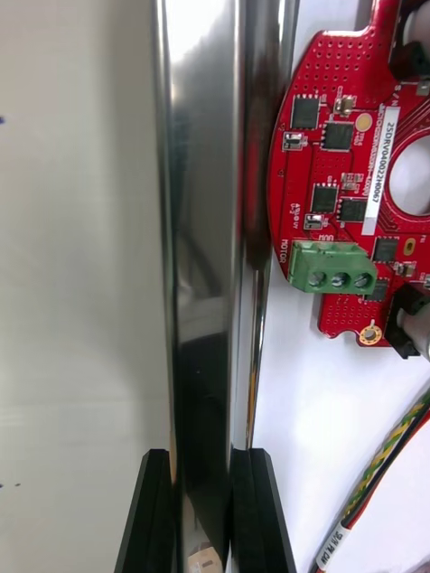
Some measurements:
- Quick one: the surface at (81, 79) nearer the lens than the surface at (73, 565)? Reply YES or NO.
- YES
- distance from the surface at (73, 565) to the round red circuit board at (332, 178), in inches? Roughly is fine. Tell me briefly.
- Best guess: 7in.
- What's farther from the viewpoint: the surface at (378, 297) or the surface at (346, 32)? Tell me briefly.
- The surface at (378, 297) is the more distant one.
